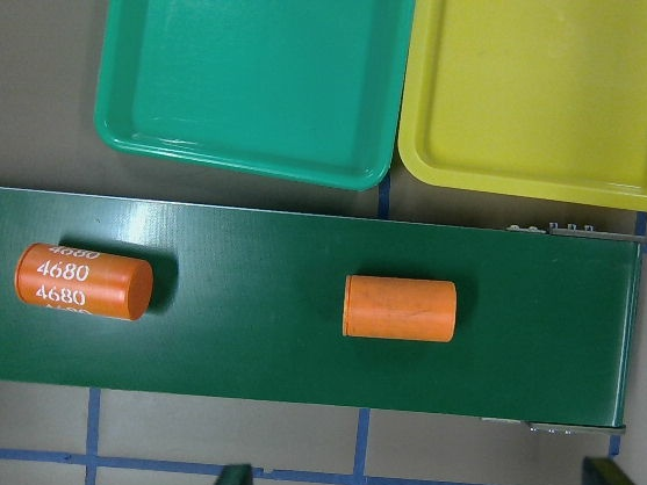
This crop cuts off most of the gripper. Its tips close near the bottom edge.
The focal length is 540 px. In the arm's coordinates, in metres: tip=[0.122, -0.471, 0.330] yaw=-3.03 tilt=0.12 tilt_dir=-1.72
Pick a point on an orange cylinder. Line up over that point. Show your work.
Orange cylinder: at (84, 281)
Where the gripper would land: (380, 352)
Error right in the picture ≈ -0.216 m
Error up in the picture ≈ 0.061 m
Picture right, in the arm's axes = (cos(yaw), sin(yaw)) = (cos(-3.03), sin(-3.03)) = (-0.994, -0.111)
Picture up, in the arm's axes = (-sin(yaw), cos(yaw)) = (0.111, -0.994)
Move = error right × picture right + error up × picture up = -0.216 × (-0.994, -0.111) + 0.061 × (0.111, -0.994) = (0.221, -0.037) m
Target = tip + move = (0.122, -0.471) + (0.221, -0.037) = (0.343, -0.508) m
Length of the move = √(0.221² + (-0.037)²) = 0.224 m
Lined up already (within 0.02 m)? 0.224 ≥ 0.02, so no
